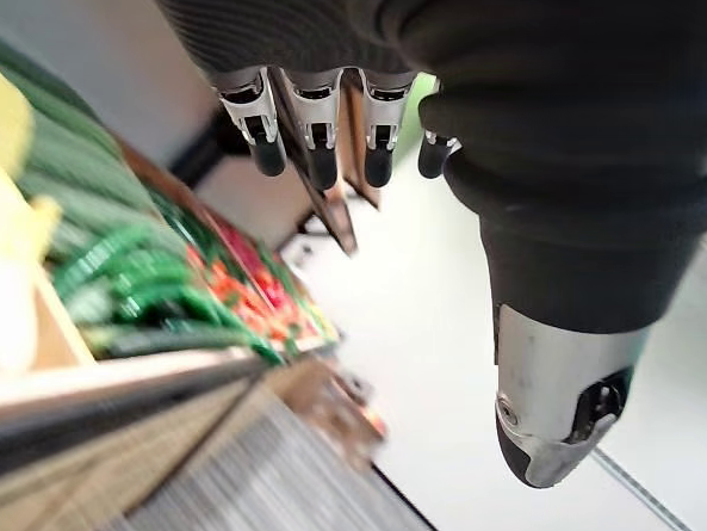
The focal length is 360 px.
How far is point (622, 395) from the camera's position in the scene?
8.6 cm

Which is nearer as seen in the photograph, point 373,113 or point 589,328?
point 589,328

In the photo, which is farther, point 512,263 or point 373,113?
point 373,113

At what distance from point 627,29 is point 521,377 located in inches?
3.01

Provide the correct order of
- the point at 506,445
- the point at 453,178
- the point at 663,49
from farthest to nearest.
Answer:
the point at 506,445, the point at 453,178, the point at 663,49

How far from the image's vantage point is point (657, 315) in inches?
2.92

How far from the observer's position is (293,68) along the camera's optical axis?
8.9 cm

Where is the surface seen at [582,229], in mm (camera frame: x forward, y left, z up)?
(61, -39, 6)

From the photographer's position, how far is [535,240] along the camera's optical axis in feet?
0.226

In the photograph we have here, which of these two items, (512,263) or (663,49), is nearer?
(663,49)

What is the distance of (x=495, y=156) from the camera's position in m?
0.063

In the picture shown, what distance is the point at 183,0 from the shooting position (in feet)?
0.239

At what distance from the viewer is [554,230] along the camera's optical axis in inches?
2.51

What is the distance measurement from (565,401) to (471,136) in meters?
0.071

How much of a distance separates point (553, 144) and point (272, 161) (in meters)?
0.138

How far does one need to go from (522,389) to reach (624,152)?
0.213 feet

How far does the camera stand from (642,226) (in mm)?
59

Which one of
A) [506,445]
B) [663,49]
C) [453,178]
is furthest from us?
[506,445]

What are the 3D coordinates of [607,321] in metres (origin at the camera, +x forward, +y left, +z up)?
(0.074, -0.053, -0.012)

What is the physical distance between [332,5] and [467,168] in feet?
0.131

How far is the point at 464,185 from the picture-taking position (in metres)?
0.072

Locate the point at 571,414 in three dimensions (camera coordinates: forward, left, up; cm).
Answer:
(9.2, -5.7, -3.9)

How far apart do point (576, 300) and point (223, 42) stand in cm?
9.4
